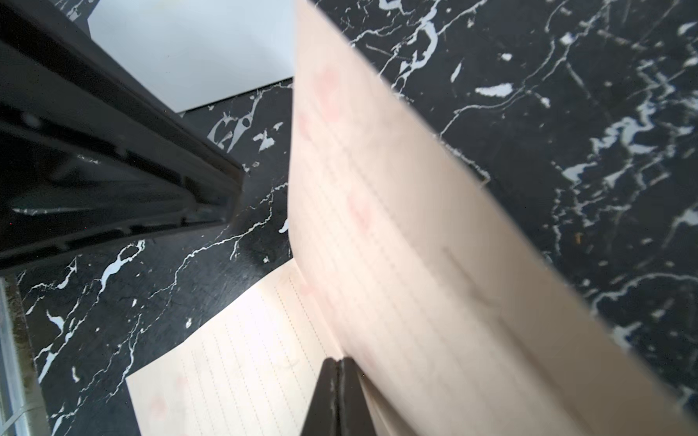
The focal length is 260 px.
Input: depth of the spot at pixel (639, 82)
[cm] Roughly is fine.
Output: 11 centimeters
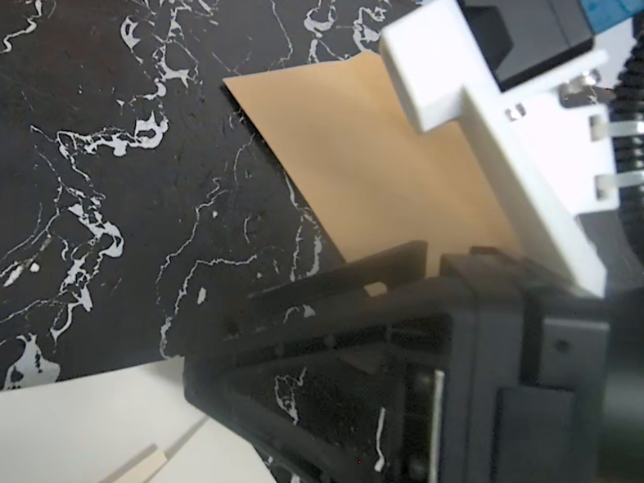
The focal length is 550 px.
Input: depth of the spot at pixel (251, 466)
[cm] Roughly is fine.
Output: 21 centimeters
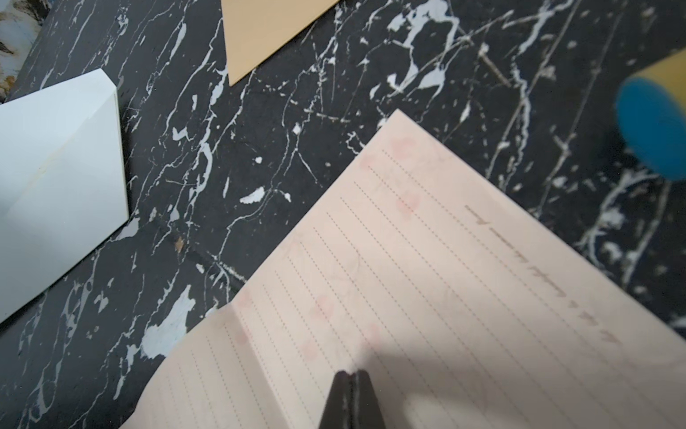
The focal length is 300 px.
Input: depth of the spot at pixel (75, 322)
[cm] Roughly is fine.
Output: 19 centimeters
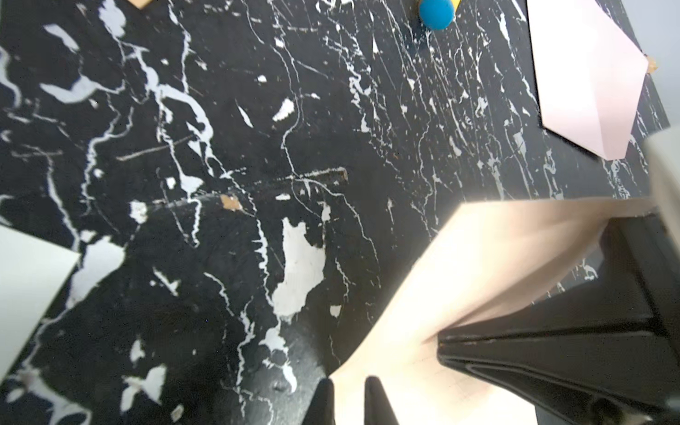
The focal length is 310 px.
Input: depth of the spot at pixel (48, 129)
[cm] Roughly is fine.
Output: 11 centimeters
